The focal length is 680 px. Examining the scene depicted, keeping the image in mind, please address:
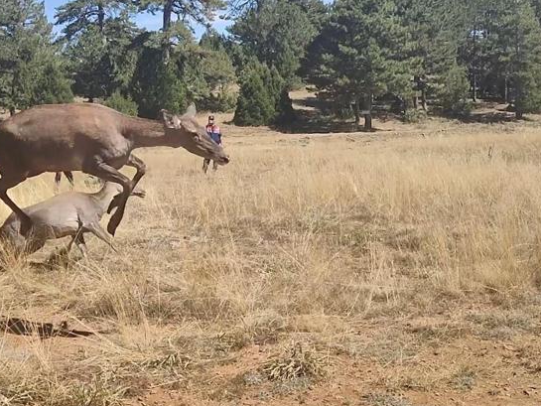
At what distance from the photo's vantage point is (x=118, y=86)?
49.3m

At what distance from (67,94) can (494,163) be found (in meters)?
32.1

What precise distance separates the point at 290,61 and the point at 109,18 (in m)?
14.9

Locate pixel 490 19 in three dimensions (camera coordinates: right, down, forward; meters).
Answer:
(19.13, -15.96, 59.94)

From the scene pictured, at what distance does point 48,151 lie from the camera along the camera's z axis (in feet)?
19.8

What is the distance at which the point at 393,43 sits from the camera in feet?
156

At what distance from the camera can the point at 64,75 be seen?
45.0m

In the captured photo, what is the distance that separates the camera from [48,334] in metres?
5.76

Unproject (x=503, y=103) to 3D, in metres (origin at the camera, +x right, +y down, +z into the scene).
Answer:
(21.09, -8.98, 62.47)

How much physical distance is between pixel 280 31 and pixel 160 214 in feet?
189

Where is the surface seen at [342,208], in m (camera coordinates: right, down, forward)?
(1.21, 0.10, 11.41)

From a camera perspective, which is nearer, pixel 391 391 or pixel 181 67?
pixel 391 391

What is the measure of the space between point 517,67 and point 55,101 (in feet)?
118

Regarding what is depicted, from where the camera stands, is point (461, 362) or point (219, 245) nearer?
point (461, 362)

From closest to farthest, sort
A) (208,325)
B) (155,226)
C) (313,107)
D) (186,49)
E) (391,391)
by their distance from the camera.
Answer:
1. (391,391)
2. (208,325)
3. (155,226)
4. (186,49)
5. (313,107)

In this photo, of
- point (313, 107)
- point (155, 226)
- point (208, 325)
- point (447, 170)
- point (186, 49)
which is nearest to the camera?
point (208, 325)

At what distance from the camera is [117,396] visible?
14.2ft

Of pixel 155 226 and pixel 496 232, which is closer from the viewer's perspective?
pixel 496 232

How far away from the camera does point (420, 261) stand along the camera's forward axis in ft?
25.9

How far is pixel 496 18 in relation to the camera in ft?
191

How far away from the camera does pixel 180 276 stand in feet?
23.2

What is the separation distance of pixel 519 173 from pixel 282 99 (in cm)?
3903

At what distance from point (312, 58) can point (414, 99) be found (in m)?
9.36
